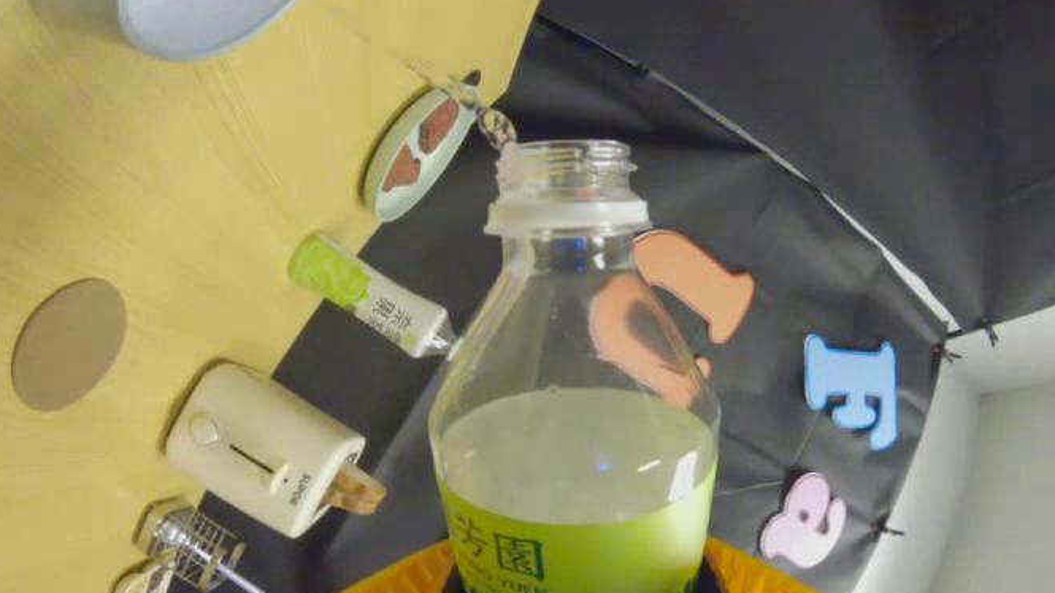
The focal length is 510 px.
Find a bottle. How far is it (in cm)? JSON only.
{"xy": [570, 422], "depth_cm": 9.2}
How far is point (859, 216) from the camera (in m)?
1.052
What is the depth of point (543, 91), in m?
0.834
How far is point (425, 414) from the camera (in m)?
0.777
